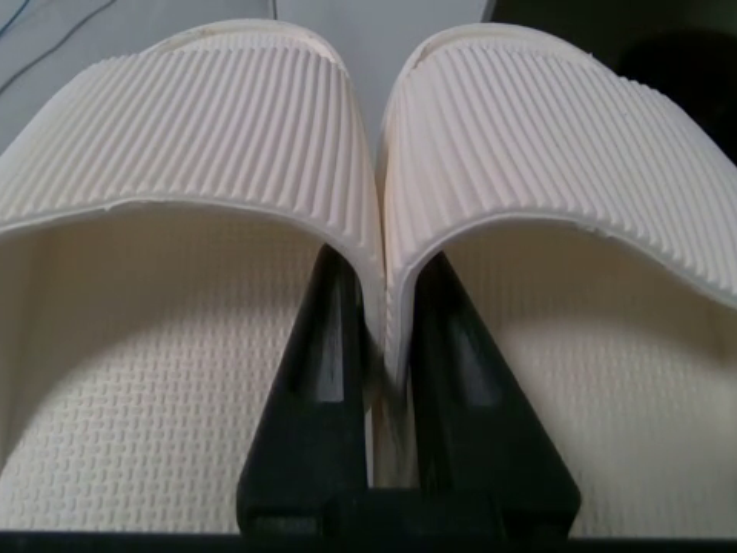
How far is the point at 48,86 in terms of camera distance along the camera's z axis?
0.999m

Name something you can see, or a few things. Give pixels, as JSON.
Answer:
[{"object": "white slippers", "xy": [163, 307]}]

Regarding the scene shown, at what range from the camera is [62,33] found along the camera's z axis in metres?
1.085

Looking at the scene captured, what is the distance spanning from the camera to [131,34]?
3.592 ft

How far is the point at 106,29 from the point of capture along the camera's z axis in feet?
3.614

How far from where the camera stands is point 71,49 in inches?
41.71
